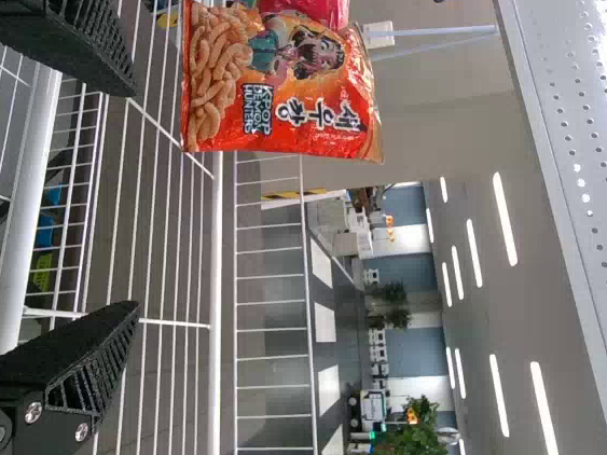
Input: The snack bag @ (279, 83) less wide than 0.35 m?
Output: yes
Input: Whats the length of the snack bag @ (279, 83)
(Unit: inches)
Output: 8.0 in
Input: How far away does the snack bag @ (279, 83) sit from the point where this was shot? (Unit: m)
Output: 0.439 m
